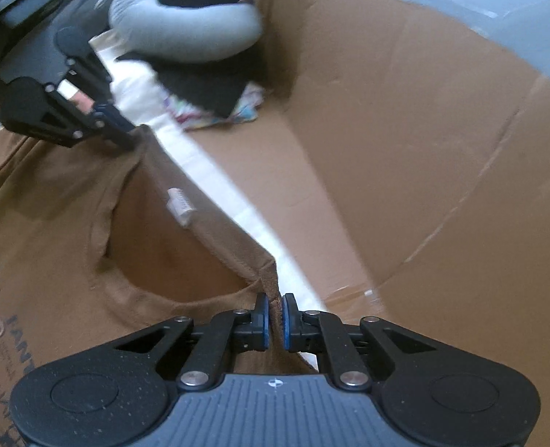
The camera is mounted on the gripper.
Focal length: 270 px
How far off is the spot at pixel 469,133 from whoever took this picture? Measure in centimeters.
approx. 12 centimeters
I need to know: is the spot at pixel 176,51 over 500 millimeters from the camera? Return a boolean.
false
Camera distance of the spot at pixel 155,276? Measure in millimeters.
approx. 177 millimeters
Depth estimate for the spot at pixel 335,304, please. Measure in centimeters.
approx. 20 centimeters
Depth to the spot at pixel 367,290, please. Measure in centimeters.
approx. 22 centimeters
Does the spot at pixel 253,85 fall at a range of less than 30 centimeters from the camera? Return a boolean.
false
